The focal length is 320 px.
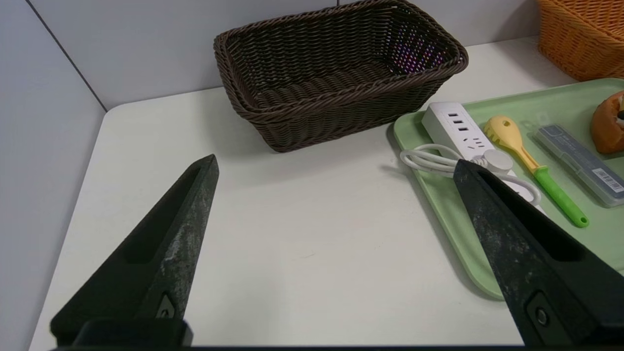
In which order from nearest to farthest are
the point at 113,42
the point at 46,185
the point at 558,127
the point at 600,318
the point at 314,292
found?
the point at 600,318, the point at 314,292, the point at 46,185, the point at 558,127, the point at 113,42

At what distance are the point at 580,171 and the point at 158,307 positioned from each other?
0.46 m

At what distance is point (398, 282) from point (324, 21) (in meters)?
0.38

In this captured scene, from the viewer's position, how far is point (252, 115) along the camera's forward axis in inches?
13.32

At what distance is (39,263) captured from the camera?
32.9cm

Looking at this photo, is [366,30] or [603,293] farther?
[366,30]

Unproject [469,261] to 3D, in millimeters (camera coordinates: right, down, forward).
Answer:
(159, 87, 319)

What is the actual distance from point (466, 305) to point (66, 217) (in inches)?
18.14

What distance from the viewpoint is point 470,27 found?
1.812 ft

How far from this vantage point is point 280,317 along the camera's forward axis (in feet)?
0.98

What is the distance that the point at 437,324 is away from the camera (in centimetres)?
28.8

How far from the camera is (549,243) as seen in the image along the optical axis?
0.262 ft

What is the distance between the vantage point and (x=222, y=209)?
1.254 ft

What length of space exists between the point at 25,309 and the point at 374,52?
0.55 metres

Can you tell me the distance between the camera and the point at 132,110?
516 mm

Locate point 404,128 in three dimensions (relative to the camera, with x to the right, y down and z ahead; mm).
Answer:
(129, -65, 443)

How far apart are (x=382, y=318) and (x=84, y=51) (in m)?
0.53

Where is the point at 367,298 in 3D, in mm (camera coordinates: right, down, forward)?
(53, 119, 306)

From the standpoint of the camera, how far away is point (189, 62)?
0.50m

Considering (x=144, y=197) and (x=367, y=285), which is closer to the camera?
(x=367, y=285)

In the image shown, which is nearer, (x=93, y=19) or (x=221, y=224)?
(x=221, y=224)

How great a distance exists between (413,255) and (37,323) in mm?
382

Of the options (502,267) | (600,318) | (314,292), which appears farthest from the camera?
(314,292)
